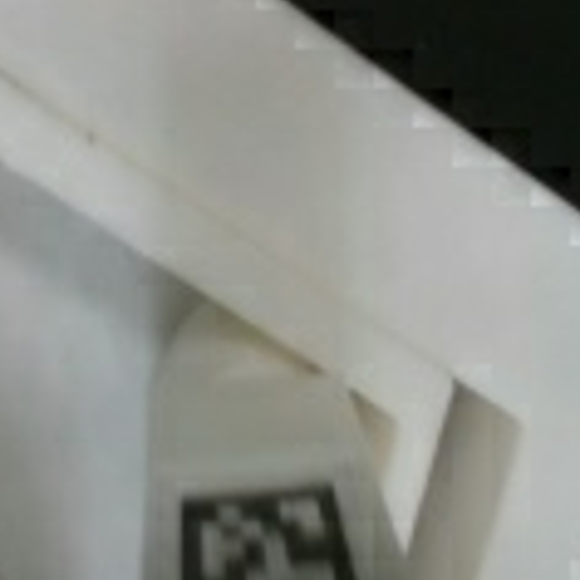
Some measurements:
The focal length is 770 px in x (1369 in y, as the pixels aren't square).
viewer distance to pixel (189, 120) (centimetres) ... 12
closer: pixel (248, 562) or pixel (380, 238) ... pixel (248, 562)
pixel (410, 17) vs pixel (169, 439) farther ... pixel (410, 17)
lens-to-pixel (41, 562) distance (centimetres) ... 15
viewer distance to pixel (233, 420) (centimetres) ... 12
